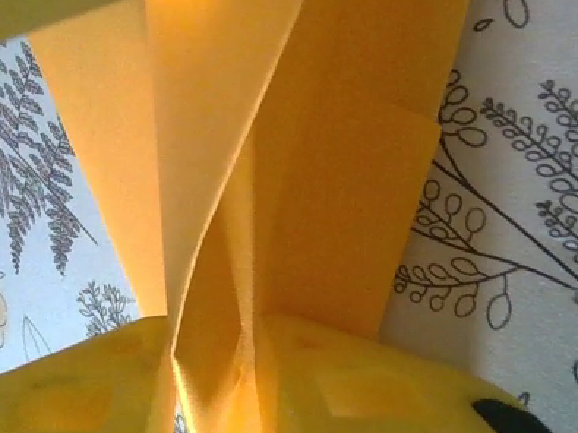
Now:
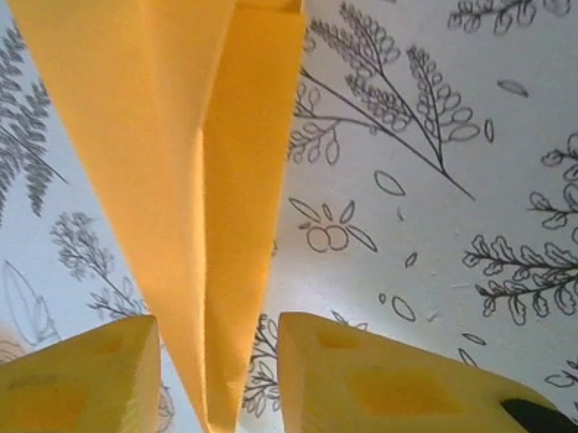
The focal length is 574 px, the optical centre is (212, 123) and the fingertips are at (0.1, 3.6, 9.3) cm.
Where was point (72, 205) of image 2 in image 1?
[102, 274]
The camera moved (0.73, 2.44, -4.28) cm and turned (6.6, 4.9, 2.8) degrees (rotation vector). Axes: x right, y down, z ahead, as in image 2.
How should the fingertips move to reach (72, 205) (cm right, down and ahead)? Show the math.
Match in image 1: (102, 274)
Lens distortion: small
Without the rotation = (102, 274) rotated by (-6.6, -4.9, -2.8) degrees = (54, 358)
Disparity in y = 358 - 205 = 153 px
Pixels from centre = 358 - 123 = 235 px
Depth = (focal length * move down - pixels from centre * move ahead) / disparity = (574 * 2.44 - 235 * (-4.28)) / 153 = (1400.56 - (-1005.8)) / 153 = 2406.36 / 153 = 15.7 cm
Right of the camera = (x - centre x) * depth / focal length = (72 - 212) * 15.7 / 574 = -3.8 cm
Down from the camera = (y - centre y) * depth / focal length = (205 - 123) * 15.7 / 574 = 2.2 cm
From the fingertips = (right, down, depth) - fingertips = (-3.8, 2.2, 15.7) - (0.1, 3.6, 9.3) = (-3.9, -1.4, 6.4) cm
If I closed now, would that point be between the fingertips? no
